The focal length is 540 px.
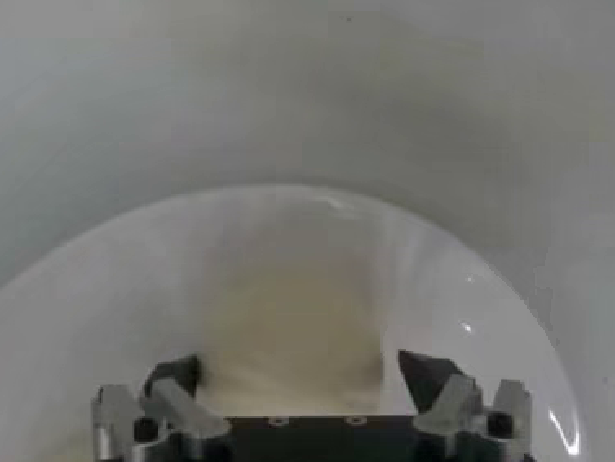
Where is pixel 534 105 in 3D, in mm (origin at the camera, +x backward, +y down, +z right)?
(-258, -59, 107)

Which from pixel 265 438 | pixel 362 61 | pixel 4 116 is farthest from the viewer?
pixel 362 61

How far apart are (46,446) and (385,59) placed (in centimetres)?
21.9

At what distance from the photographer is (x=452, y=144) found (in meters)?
0.251

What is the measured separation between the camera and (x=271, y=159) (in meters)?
0.235

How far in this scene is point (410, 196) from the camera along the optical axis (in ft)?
0.809

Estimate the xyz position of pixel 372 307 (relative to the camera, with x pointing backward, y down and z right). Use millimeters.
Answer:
(-232, 33, 28)

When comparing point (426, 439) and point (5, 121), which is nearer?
point (426, 439)

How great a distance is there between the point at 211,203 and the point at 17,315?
0.085 m

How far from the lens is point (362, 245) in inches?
9.01

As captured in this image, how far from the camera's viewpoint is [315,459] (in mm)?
144

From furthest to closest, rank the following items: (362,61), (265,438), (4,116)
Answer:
1. (362,61)
2. (4,116)
3. (265,438)

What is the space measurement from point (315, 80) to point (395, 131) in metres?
0.043

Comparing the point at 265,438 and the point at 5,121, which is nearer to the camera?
the point at 265,438

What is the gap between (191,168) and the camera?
226 millimetres

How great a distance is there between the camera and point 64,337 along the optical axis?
20.4 cm

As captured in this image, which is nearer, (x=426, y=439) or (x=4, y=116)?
(x=426, y=439)

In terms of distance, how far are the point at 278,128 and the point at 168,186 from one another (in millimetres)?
54

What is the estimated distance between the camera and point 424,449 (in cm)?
15.3

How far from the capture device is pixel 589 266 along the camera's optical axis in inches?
10.31

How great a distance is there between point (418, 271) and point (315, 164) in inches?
2.57

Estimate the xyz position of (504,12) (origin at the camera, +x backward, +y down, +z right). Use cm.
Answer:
(-25.5, -10.3, 9.3)

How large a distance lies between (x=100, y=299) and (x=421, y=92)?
0.548 feet
